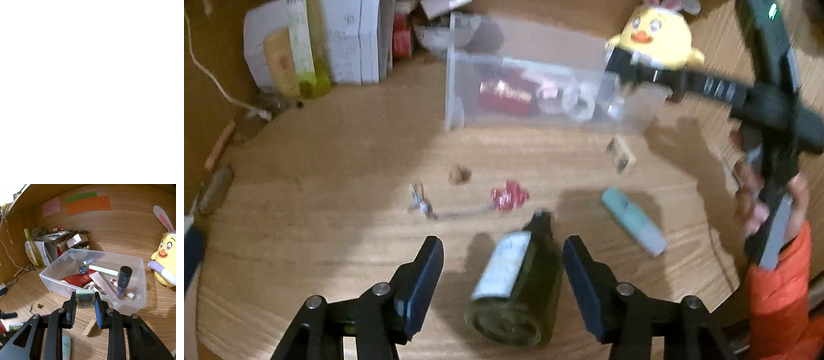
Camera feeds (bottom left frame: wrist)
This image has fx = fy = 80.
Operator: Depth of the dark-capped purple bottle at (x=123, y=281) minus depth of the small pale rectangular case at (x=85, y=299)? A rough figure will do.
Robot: 0.06 metres.
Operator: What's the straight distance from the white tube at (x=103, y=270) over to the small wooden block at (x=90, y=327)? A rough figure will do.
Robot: 0.19 metres.
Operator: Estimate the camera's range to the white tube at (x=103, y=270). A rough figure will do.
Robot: 0.28 metres.
